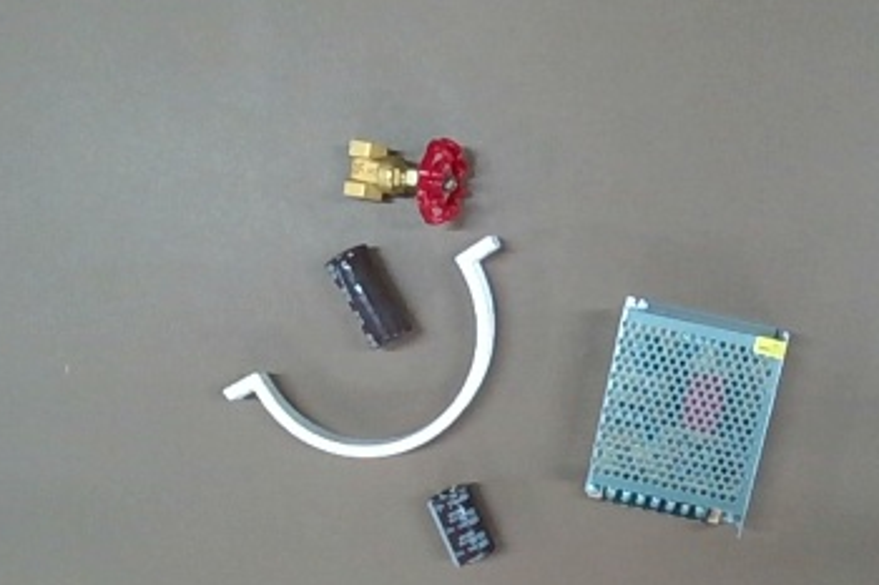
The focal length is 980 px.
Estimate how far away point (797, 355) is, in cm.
61.8
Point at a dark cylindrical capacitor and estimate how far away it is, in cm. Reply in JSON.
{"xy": [362, 292], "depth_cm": 59.7}
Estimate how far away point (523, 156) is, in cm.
60.8
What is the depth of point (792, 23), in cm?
58.8
